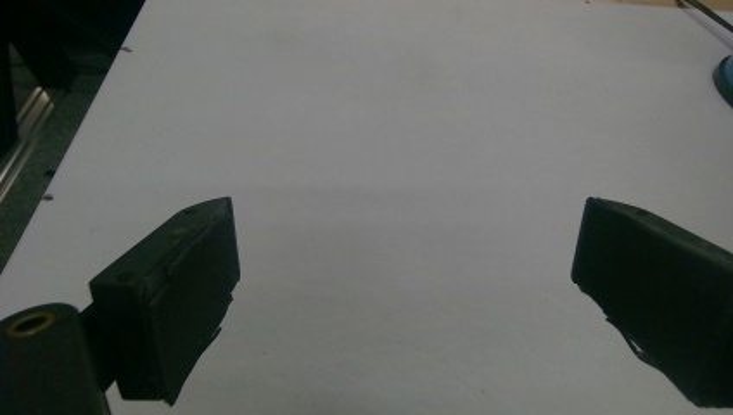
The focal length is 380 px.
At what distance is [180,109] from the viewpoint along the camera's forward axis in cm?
21.0

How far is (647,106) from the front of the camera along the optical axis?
0.29 metres

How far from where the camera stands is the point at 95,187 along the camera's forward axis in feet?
0.55

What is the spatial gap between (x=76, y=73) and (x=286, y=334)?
1256mm

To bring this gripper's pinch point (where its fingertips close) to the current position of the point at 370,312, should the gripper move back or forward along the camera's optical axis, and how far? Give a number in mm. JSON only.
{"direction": "forward", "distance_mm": 36}

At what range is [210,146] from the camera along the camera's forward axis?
19.6cm

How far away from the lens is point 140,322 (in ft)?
0.20

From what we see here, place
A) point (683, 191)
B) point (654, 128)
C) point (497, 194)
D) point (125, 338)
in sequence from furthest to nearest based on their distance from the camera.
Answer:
1. point (654, 128)
2. point (683, 191)
3. point (497, 194)
4. point (125, 338)

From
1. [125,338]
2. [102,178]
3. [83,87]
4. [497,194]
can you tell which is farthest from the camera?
[83,87]

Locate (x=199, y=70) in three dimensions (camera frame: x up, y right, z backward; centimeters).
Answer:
(8.7, -10.5, -23.7)

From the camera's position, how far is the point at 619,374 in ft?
0.48

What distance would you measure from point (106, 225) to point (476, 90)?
236mm

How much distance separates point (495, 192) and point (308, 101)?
0.12m

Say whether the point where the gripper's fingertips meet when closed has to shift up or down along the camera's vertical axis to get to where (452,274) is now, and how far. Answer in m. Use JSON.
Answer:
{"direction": "down", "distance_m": 0.023}

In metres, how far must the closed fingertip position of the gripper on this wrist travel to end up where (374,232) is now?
0.06

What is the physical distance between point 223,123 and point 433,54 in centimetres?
17.1

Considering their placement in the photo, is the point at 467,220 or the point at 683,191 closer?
the point at 467,220

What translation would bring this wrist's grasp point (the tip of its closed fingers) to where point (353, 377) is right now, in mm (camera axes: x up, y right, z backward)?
(-54, -15, -20)

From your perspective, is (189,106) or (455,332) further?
(189,106)

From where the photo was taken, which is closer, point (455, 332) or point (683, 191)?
point (455, 332)

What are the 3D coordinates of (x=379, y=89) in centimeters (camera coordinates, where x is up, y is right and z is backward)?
(7.9, 1.0, -25.1)

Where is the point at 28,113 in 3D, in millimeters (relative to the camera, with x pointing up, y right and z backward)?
(231, -831, -918)

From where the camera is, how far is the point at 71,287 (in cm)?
13.8

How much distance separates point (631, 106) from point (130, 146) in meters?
0.34

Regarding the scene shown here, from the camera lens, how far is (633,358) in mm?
151

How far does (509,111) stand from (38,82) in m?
1.21

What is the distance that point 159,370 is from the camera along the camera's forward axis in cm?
6.5
